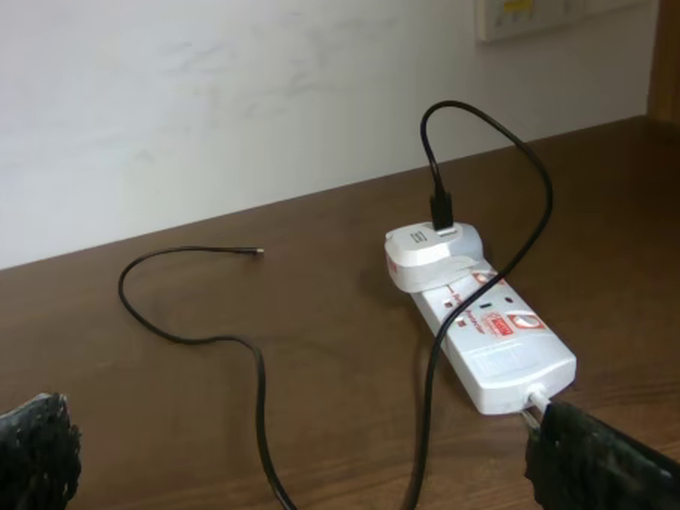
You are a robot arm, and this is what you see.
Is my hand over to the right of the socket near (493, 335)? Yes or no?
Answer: No.
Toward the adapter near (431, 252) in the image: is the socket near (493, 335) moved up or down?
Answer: up
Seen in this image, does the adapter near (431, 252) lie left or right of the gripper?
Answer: right
